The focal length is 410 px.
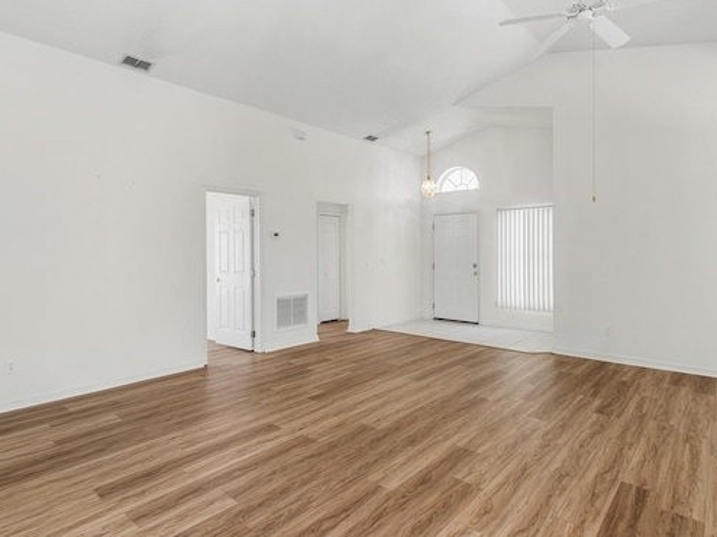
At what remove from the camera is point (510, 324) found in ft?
25.1

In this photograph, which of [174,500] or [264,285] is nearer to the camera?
[174,500]

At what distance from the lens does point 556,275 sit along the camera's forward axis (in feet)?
19.4

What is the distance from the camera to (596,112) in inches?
219

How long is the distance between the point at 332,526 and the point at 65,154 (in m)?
3.91

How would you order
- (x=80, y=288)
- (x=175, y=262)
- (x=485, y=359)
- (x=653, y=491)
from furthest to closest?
(x=485, y=359)
(x=175, y=262)
(x=80, y=288)
(x=653, y=491)

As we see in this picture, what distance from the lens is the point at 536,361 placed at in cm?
543

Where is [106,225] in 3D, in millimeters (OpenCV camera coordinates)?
(-2579, -445, 3977)

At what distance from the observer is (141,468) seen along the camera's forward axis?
2.61m

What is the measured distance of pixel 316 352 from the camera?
5769 mm

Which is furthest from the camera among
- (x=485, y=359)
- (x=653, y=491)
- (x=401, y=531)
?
(x=485, y=359)

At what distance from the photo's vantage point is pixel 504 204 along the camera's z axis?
24.9ft

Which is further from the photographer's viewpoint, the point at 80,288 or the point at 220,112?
the point at 220,112

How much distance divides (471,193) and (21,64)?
274 inches

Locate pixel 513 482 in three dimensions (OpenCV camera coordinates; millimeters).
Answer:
(934, 1303, 2595)

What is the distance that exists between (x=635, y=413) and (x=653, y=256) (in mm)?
2411

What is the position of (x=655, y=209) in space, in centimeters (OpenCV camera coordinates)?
(364, -74, 526)

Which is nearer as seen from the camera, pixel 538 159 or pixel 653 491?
pixel 653 491

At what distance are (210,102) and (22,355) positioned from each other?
11.0 feet

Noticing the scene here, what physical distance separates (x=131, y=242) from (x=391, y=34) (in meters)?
3.64

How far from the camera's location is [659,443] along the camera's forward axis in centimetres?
319

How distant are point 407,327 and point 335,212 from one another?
2558 millimetres

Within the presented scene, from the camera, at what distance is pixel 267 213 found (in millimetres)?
5568
